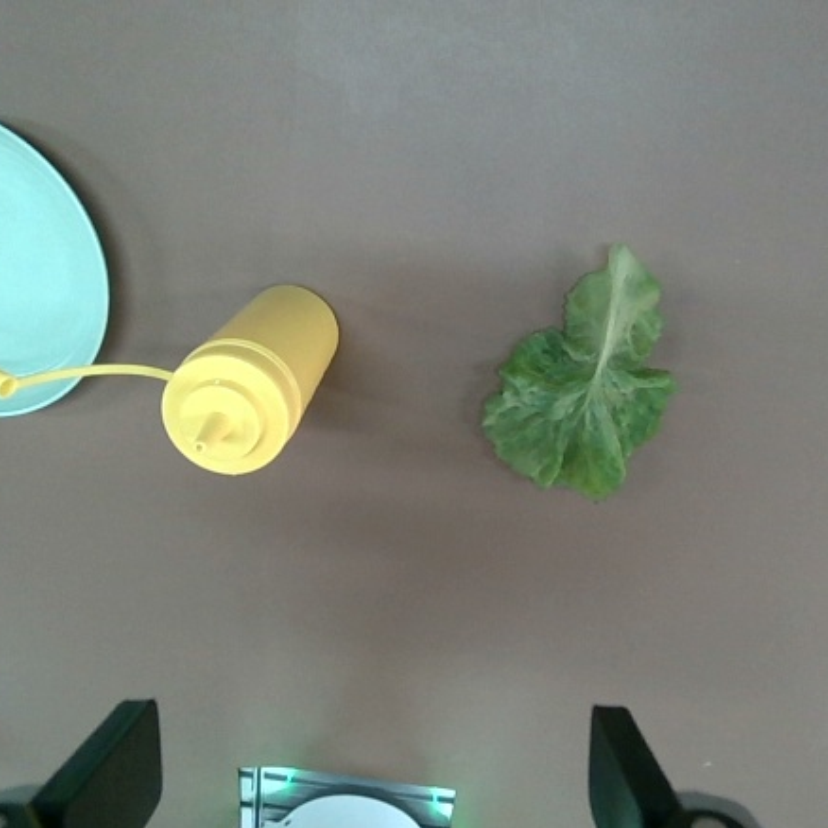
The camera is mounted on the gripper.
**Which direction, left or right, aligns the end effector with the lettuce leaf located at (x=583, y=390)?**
right

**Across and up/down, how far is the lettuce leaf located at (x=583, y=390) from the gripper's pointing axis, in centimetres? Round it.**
right by 11 / up by 7

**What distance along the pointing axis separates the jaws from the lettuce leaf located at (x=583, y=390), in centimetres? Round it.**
33

